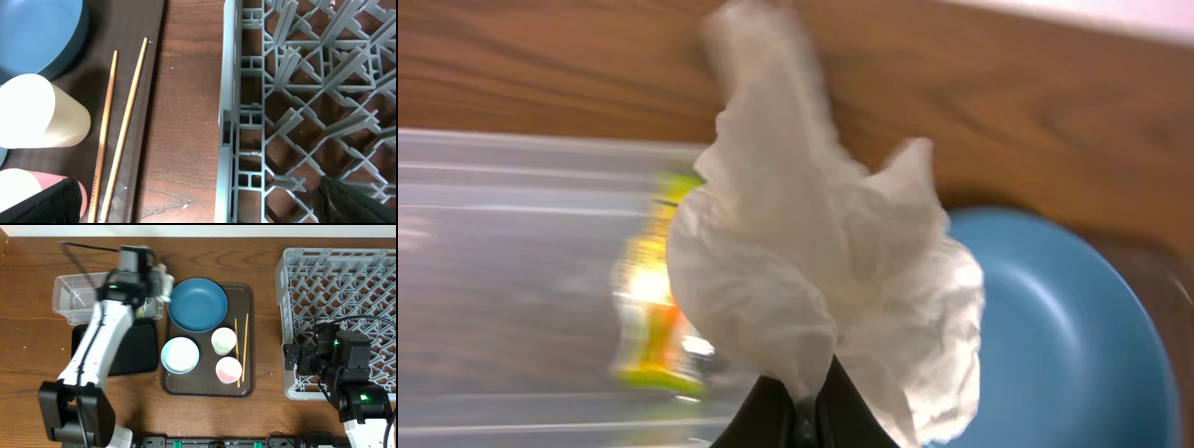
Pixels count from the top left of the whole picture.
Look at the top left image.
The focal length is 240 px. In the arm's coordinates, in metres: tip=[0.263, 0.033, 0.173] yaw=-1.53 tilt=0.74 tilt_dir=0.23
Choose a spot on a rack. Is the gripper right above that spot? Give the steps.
Rack: pixel (313, 89)
Where the gripper would land: (213, 191)
Gap right in the image ~ 0.106 m
Gap up in the image ~ 0.105 m
Image right, in the arm's axes = (cos(yaw), sin(yaw)) = (cos(-1.53), sin(-1.53)) = (0.041, -0.999)
Image up, in the arm's axes = (-sin(yaw), cos(yaw)) = (0.999, 0.041)
Move = gap right * image right + gap up * image up = 0.106 * (0.041, -0.999) + 0.105 * (0.999, 0.041) = (0.109, -0.102) m
Goal = tip + move = (0.263, 0.033) + (0.109, -0.102) = (0.372, -0.069) m
Length of the move = sqrt(0.109**2 + (-0.102)**2) = 0.149 m
Lined up (within 0.02 m)? 0.149 >= 0.02, so no
